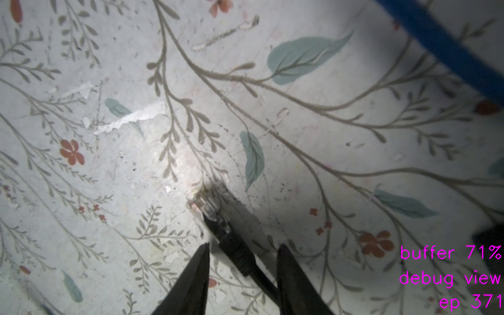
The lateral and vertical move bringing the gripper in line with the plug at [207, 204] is 17 mm to the left and 24 mm up.
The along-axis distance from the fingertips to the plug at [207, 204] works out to 10 mm.
